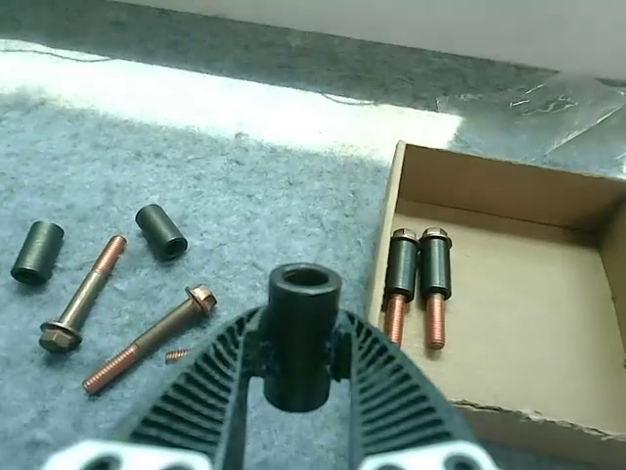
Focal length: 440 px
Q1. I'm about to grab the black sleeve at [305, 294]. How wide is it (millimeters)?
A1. 16 mm.

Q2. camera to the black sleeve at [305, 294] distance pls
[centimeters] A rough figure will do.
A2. 11 cm.

